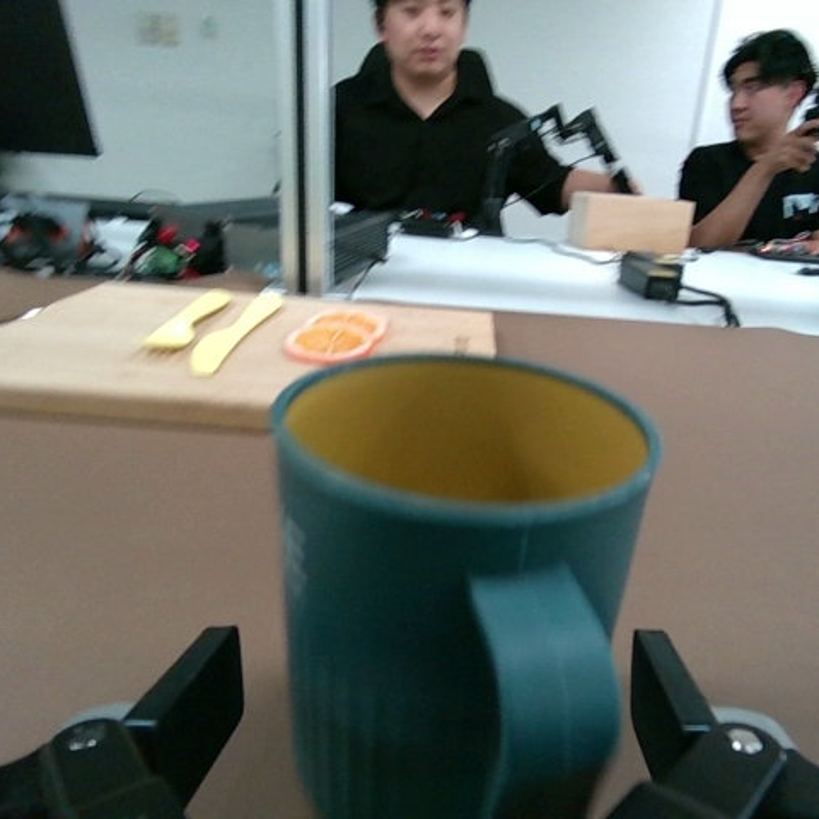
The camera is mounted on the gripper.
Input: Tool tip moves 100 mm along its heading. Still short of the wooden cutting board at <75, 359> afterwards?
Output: Yes.
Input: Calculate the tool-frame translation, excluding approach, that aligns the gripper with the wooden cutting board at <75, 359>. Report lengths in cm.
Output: Left by 22.4 cm; up by 7.6 cm.
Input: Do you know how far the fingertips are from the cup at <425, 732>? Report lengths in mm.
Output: 48 mm.
